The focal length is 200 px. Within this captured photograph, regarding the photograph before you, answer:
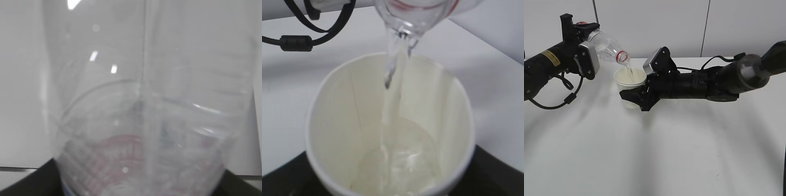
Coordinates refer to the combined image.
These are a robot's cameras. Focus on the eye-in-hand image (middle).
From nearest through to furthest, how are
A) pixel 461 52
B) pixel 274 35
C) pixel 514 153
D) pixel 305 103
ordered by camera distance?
1. pixel 514 153
2. pixel 305 103
3. pixel 461 52
4. pixel 274 35

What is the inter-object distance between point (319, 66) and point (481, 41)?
0.35 m

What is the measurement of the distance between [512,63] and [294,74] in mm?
407

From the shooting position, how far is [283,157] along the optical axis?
0.779ft

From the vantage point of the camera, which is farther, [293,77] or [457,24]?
[457,24]

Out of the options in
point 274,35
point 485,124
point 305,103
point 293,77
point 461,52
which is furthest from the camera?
point 274,35

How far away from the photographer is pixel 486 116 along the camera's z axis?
0.28 meters

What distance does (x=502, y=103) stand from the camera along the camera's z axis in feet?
0.98

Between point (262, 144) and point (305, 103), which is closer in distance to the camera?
point (262, 144)

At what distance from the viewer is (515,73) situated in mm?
358

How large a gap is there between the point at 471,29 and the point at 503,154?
351 mm

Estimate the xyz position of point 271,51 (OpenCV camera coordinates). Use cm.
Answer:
(-26.7, -8.5, 44.3)

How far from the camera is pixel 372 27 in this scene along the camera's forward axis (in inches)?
21.22

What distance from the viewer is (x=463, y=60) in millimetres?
397

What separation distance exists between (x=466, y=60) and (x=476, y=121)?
16.2 cm

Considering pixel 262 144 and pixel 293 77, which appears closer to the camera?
pixel 262 144

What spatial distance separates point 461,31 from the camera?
0.50m

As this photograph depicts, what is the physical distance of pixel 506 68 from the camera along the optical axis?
0.37 m

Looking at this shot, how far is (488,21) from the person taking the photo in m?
0.44

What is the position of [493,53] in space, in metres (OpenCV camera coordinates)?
(0.205, -0.077, 0.414)

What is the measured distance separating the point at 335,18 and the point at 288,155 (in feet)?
1.52

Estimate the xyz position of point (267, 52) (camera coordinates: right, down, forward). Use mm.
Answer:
(-275, -82, 440)

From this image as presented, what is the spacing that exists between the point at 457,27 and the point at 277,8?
53.3cm
